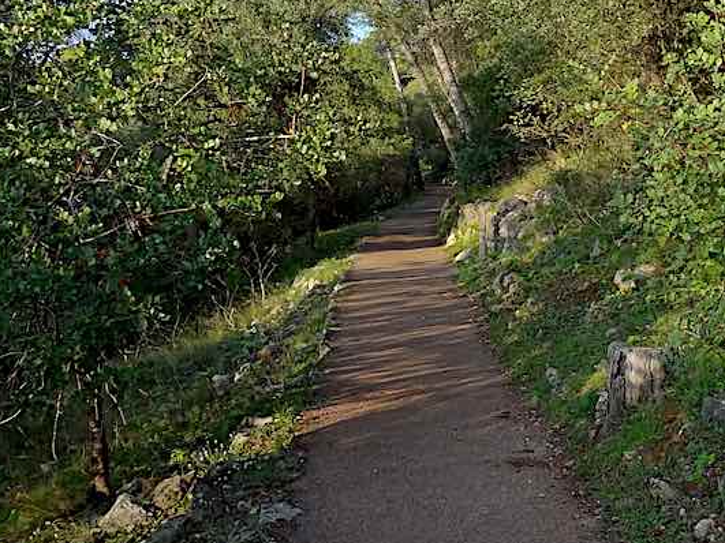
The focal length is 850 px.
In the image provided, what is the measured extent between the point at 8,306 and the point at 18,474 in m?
3.09

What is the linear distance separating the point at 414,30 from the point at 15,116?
58.3 ft

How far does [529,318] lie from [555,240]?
2.47 meters

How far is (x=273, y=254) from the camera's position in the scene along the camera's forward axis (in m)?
21.2

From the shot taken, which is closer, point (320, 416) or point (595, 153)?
point (320, 416)

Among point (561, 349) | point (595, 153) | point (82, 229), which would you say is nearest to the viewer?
point (82, 229)

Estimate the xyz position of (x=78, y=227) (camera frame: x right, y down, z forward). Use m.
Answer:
(-2.17, -0.37, 7.09)

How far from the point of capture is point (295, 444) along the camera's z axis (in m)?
8.62

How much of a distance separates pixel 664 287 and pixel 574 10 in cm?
584

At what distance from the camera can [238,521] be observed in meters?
7.00

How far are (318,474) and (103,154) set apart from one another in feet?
10.9

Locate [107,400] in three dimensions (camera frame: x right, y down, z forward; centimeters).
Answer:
(-248, 127, 909)

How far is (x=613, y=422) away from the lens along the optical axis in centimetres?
704

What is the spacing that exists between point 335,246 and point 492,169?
5404 millimetres

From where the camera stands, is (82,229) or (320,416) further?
(320,416)

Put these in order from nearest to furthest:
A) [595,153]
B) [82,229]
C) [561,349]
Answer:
[82,229]
[561,349]
[595,153]

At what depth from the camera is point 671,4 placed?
39.0 ft

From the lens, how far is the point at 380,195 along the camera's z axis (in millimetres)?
38850

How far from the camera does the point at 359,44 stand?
34.1m

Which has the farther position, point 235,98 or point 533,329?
point 533,329

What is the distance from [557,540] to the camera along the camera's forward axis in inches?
233

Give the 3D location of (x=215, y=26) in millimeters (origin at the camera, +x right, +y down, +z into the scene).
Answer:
(-1392, -2411, 8546)

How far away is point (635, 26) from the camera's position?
12.0m
